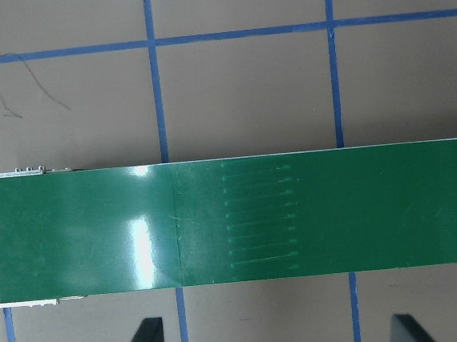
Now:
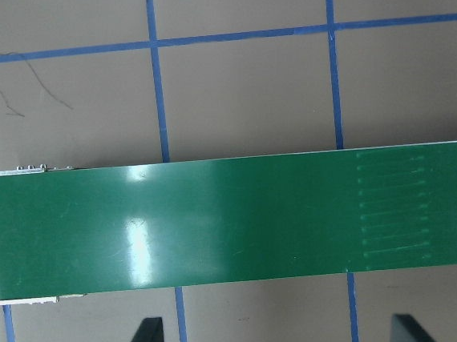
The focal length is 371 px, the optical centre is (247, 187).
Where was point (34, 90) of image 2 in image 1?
[31, 90]
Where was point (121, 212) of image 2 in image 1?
[122, 214]
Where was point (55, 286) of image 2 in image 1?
[55, 288]
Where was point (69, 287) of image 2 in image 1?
[69, 289]
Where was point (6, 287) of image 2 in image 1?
[6, 289]
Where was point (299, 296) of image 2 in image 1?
[301, 296]
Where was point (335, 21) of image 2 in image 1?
[334, 18]
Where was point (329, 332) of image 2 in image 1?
[331, 332]
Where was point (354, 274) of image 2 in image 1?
[355, 273]
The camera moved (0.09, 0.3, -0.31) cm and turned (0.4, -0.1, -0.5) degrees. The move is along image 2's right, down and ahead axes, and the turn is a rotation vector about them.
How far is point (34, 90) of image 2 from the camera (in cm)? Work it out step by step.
Same point in image 1: (31, 90)
Lens distortion: small
Without the rotation = (31, 90) rotated by (-0.4, 0.1, 0.5) degrees = (33, 91)
Disparity in x = 33 - 34 = -1 px, too small to triangulate
Estimated depth ~ 50.6 cm
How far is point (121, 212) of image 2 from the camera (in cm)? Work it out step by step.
Same point in image 1: (122, 214)
Lens distortion: small
Without the rotation = (122, 214) rotated by (-0.4, 0.1, 0.5) degrees = (122, 215)
Disparity in y = 215 - 212 = 3 px, too small to triangulate
Estimated depth ~ 44.4 cm
